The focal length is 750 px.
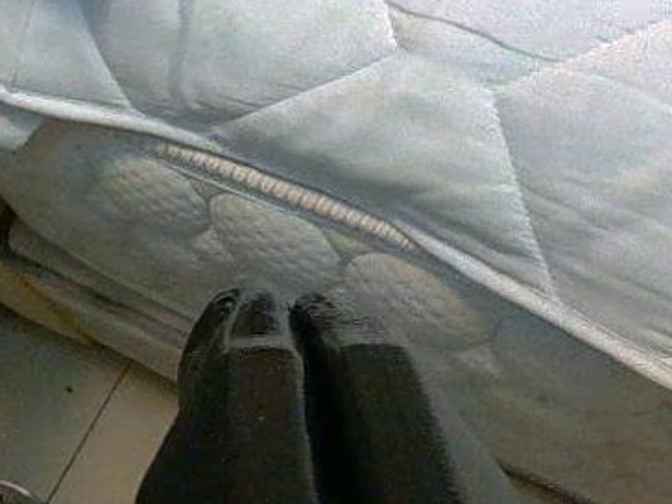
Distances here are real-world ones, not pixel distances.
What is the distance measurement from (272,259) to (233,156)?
71 millimetres

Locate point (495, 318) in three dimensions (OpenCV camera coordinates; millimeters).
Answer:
(64, 27, 320)

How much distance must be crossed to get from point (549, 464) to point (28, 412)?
2.083 feet

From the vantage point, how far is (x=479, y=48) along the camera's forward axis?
10.32 inches

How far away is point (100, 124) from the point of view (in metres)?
0.332

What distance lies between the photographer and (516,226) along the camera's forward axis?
277mm

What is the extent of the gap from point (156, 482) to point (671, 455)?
33.7cm

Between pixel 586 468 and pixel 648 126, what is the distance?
235 mm

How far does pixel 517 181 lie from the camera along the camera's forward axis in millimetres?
269

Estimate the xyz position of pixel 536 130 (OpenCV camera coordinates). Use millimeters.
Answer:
(65, -40, 261)

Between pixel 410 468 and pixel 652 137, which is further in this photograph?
pixel 652 137

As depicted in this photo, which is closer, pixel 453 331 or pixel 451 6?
pixel 451 6

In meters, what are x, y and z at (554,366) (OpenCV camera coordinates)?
(0.090, 0.048, 0.330)

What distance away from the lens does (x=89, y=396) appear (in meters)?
0.856

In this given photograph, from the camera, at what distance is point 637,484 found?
0.411 m

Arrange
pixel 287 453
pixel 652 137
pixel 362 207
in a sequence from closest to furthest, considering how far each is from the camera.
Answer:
pixel 287 453 < pixel 652 137 < pixel 362 207

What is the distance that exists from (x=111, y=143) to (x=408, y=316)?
0.162 m

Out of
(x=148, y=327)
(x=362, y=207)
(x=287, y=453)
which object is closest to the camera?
(x=287, y=453)

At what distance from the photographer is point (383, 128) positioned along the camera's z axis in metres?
0.278

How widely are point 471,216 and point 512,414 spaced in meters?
0.160

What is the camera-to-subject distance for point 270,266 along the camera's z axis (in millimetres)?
381

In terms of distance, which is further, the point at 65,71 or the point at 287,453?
the point at 65,71

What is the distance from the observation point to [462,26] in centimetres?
26.3
